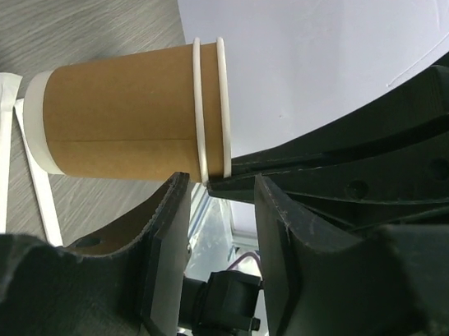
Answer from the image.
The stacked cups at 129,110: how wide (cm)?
6.8 centimetres
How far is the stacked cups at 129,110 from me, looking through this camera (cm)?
15.9 centimetres
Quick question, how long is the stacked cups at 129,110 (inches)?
4.2 inches
